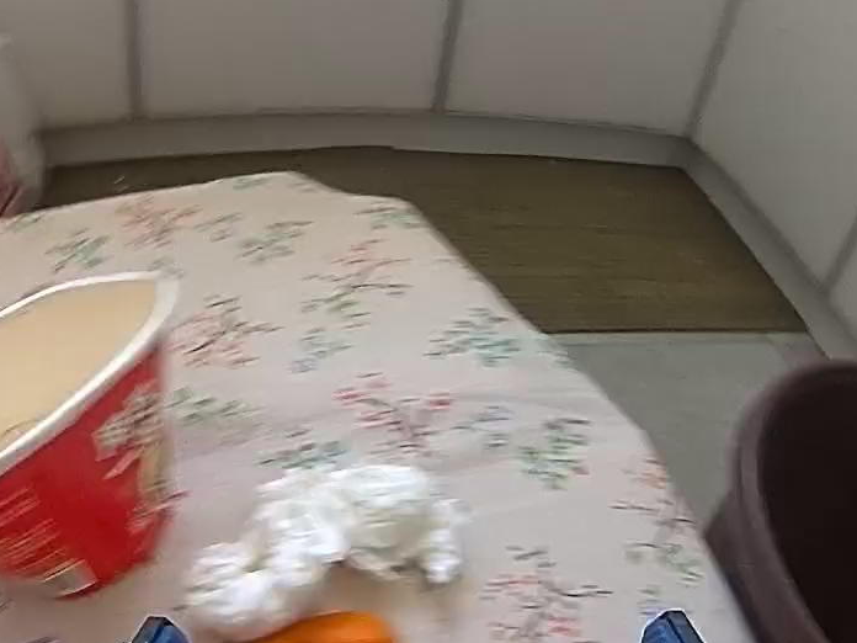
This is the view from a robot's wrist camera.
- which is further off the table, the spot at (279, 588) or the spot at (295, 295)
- the spot at (279, 588)
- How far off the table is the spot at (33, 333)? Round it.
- roughly 3 inches
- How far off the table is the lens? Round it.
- roughly 11 inches
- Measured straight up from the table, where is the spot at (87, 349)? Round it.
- roughly 3 inches
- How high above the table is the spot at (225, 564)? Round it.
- roughly 1 inch
